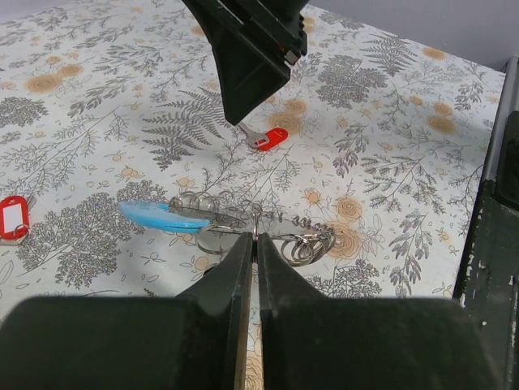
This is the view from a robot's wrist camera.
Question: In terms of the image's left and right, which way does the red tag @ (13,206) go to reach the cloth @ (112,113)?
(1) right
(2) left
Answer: 1

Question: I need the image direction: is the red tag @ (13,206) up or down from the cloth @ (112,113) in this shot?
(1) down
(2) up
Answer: 1

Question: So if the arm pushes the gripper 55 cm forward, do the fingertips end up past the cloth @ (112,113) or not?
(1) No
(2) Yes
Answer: 2

